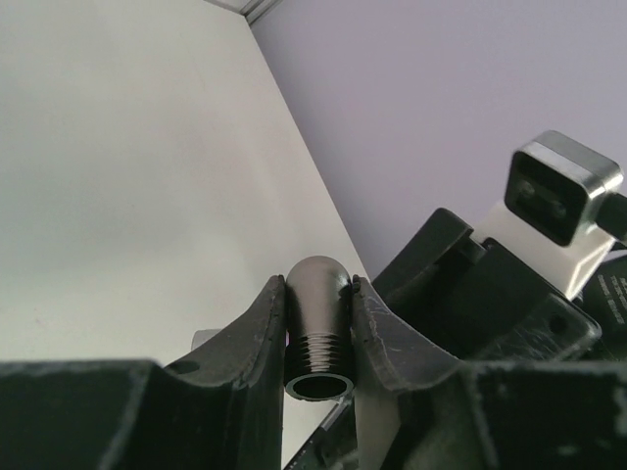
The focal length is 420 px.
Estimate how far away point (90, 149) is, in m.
0.45
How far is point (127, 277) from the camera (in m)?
0.42
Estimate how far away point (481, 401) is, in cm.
3.5
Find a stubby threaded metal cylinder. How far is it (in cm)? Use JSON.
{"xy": [318, 374], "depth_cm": 11.4}
